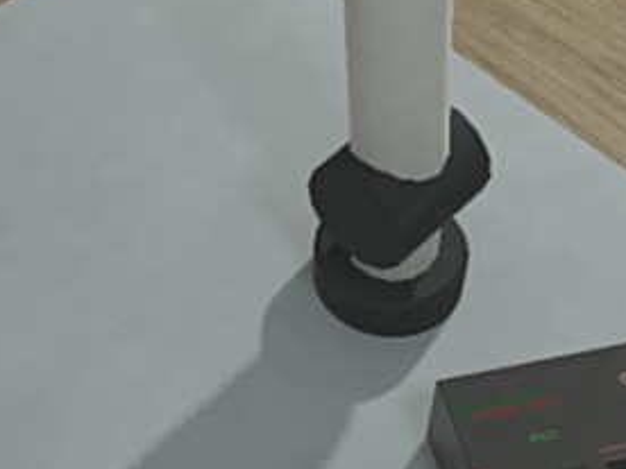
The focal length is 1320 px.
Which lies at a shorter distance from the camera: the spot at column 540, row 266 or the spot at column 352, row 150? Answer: the spot at column 352, row 150
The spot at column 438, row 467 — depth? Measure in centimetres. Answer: 74.2 centimeters
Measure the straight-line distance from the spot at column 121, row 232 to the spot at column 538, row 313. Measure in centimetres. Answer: 25.9 centimeters
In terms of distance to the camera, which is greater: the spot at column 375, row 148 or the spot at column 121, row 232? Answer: the spot at column 121, row 232
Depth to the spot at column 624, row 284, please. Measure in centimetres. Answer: 82.7 centimeters
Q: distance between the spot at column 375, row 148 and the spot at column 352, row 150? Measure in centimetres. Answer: 2.4 centimeters
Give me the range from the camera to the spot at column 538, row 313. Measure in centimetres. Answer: 81.1 centimeters
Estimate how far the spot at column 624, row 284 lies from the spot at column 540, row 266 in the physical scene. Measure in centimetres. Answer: 4.9 centimeters
